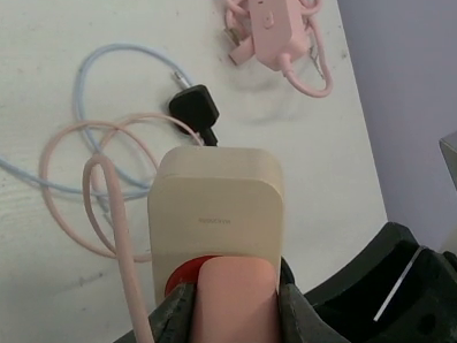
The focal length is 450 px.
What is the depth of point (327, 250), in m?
0.538
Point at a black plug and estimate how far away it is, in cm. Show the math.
Position in the image: (191, 109)
Edge pixels: (189, 127), (212, 100)
Size in the image = √((212 - 189)² + (127 - 100)²) = 35 px
Physical size ≈ 3.0 cm
Depth = focal length · physical size / size in the image = 450 · 3.0 / 35 = 38.6 cm
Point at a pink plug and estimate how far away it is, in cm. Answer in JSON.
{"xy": [233, 340], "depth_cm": 11.7}
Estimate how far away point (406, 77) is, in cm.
64.6
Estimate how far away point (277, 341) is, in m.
0.120
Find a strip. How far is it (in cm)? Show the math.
Position in the image: (218, 207)
Edge pixels: (148, 226), (284, 215)
Size in the image = √((284 - 148)² + (226 - 215)²) = 136 px
Physical size ≈ 4.4 cm
Depth = focal length · physical size / size in the image = 450 · 4.4 / 136 = 14.6 cm
